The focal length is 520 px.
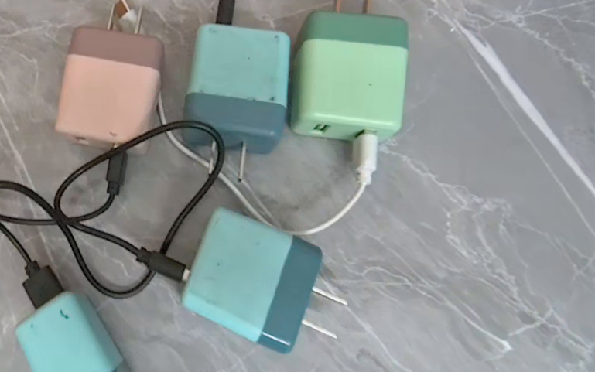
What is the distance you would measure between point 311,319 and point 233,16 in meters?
0.14

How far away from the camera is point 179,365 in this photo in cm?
21.8

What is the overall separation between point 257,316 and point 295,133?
8.4 centimetres

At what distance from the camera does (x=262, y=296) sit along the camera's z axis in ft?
0.67

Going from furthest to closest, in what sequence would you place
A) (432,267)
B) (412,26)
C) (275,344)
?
(412,26) → (432,267) → (275,344)

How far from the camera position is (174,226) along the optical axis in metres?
0.23

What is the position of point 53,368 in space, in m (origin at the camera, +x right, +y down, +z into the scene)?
(-0.089, 0.065, 0.178)

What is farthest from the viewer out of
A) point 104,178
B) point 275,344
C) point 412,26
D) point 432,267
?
point 412,26

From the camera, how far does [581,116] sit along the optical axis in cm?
27.8

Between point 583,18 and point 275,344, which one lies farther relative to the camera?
point 583,18

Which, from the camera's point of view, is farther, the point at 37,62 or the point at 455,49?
the point at 455,49

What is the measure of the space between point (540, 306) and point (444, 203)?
0.05 meters

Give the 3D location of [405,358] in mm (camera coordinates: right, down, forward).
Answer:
(39, 65, 241)

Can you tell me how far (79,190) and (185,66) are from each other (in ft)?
0.25

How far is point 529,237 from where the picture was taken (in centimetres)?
26.2

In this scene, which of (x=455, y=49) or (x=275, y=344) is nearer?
(x=275, y=344)

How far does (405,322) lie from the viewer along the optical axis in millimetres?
244

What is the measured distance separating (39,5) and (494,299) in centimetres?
23.8

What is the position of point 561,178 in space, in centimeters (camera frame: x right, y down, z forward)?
(10.3, -0.4, 27.1)

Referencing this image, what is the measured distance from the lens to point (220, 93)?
0.22m

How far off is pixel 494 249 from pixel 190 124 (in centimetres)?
13.6

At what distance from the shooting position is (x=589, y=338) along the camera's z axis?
0.848ft

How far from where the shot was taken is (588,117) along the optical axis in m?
0.28
